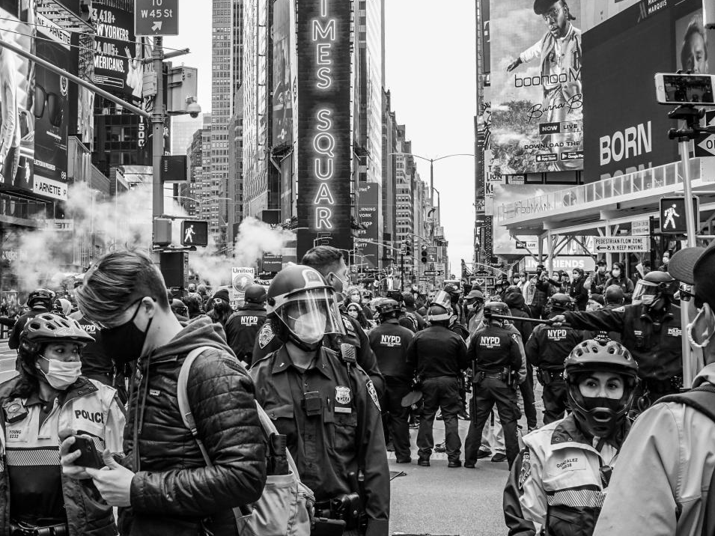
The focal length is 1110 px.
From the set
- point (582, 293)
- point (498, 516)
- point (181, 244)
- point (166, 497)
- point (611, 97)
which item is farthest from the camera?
point (611, 97)

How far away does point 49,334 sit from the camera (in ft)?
17.7

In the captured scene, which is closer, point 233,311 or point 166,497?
point 166,497

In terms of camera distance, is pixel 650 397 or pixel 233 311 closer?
pixel 650 397

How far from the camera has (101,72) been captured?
14.8m

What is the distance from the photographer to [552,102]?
70891 mm

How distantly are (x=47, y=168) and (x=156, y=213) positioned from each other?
49.4 meters

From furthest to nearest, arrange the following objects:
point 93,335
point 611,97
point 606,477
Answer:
point 611,97, point 93,335, point 606,477

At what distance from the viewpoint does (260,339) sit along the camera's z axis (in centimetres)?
601

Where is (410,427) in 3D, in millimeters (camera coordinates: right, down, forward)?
(852, 2587, 18507)

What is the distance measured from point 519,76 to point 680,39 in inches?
934

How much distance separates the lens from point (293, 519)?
3935mm

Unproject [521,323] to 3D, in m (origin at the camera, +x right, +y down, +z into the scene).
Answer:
(2.68, 0.90, 18.59)

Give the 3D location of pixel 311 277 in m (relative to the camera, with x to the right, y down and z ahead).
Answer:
(-0.24, 0.05, 5.64)

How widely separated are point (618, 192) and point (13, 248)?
3135cm

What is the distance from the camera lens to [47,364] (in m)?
5.45

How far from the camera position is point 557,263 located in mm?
67141

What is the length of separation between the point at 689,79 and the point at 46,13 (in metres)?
55.7

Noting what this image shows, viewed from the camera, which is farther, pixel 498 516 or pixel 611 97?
pixel 611 97

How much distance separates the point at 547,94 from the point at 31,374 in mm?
67912

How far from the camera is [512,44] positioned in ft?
235

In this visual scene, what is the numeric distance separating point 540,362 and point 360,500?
23.4ft

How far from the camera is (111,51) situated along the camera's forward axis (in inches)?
613
